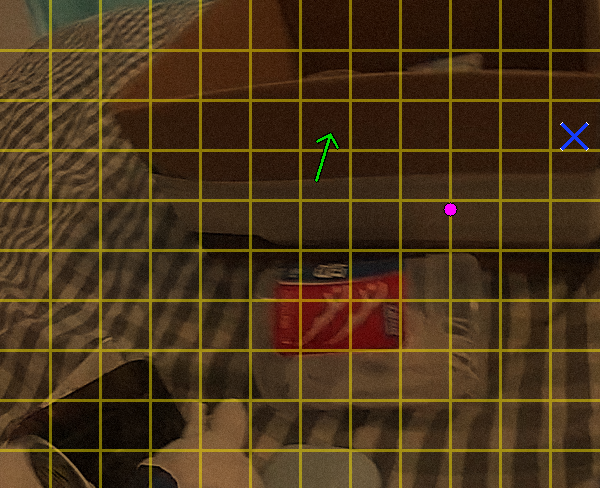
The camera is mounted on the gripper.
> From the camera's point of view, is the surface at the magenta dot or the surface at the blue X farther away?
The surface at the magenta dot
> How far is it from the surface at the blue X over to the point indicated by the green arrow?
9.3 cm
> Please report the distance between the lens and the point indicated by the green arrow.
21.1 cm
